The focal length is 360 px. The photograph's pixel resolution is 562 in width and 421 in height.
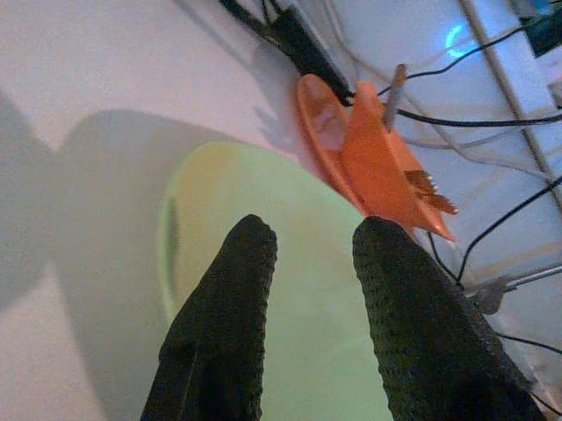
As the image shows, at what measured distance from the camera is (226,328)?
2.47 inches

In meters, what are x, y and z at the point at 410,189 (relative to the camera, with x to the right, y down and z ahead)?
(0.111, -0.019, 0.310)

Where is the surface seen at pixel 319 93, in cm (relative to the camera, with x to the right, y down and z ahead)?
(3.9, -12.9, 38.6)

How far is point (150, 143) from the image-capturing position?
15.7 centimetres

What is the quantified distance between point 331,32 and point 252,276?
1.551 ft

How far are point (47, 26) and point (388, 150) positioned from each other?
252mm

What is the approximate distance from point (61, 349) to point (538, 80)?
1.869 feet

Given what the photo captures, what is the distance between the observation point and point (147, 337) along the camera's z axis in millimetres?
114

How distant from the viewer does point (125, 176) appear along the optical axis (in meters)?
0.137

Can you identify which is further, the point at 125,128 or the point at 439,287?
the point at 125,128

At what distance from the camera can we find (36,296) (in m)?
0.095

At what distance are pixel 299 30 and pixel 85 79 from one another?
34.1 cm

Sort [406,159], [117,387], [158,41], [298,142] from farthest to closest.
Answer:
[406,159] > [298,142] > [158,41] > [117,387]

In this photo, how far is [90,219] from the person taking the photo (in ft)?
0.386

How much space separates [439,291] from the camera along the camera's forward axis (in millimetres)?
66

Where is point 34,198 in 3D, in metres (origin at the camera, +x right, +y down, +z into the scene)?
(-0.075, -0.004, 0.106)

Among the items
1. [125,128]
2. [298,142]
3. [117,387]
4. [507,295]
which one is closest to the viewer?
[117,387]

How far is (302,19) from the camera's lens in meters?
0.441

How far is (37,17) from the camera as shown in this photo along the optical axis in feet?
0.449

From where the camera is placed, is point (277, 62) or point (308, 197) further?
point (277, 62)

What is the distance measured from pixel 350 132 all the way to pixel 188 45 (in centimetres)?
17.5

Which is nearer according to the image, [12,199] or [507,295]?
[12,199]

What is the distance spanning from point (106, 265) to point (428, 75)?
49.1 centimetres
